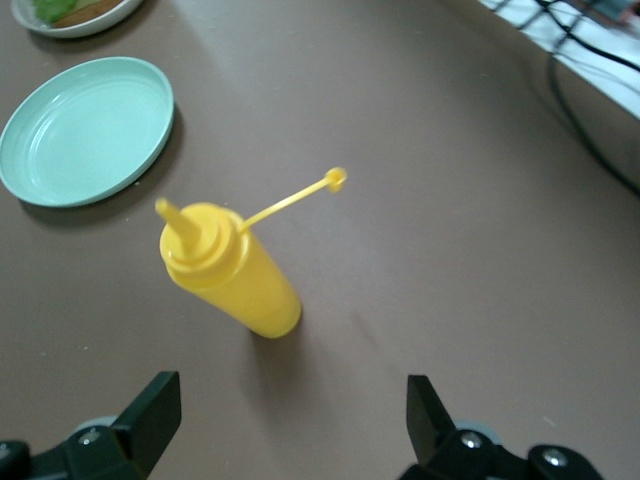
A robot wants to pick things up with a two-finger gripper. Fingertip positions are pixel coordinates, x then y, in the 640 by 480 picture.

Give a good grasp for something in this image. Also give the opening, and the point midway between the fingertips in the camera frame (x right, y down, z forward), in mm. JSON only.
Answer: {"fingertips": [[196, 317], [200, 183]], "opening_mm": 75, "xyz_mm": [-63, 2, 196]}

